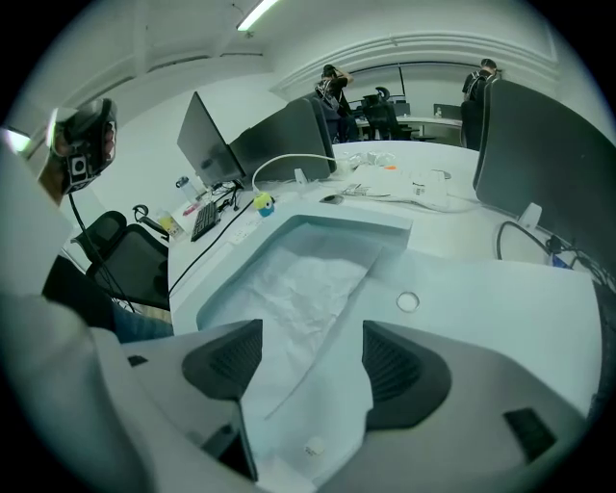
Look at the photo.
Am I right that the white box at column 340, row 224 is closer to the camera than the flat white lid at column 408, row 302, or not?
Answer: no
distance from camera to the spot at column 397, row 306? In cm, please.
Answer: 15.6 cm
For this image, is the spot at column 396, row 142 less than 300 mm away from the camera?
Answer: no
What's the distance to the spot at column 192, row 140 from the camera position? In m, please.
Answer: 0.485 m
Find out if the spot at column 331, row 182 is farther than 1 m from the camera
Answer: no
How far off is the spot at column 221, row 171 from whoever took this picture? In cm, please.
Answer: 57.1 cm
